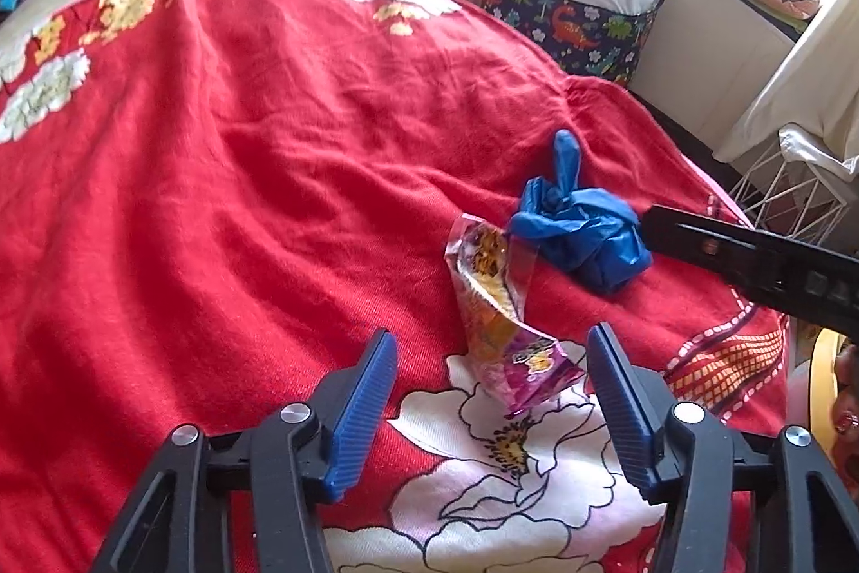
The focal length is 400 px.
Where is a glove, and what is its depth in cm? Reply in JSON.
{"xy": [585, 231], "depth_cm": 17.8}
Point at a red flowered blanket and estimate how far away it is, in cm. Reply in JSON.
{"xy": [230, 167], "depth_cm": 15.2}
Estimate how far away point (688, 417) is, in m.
0.07
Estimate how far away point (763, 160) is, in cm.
104.1
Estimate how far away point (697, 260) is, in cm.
13.1
